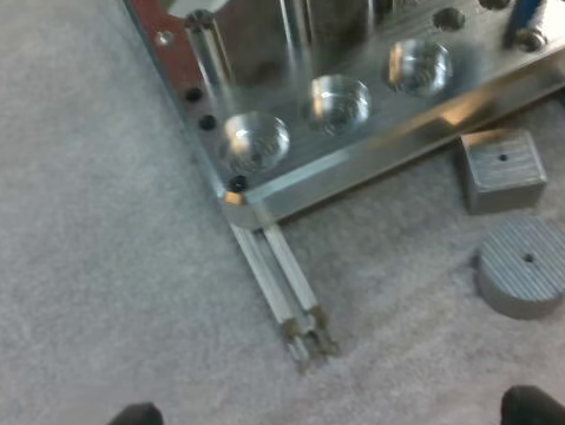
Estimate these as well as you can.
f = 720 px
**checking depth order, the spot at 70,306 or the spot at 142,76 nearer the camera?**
The spot at 70,306.

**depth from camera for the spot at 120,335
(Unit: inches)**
16.6 inches.

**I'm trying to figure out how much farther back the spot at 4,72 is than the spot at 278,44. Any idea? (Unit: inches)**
3.7 inches.

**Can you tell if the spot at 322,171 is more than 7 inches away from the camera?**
Yes.

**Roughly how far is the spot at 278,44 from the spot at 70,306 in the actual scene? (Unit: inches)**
7.9 inches.

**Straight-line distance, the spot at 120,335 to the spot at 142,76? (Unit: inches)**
7.4 inches.

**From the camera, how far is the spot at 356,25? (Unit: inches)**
17.0 inches.

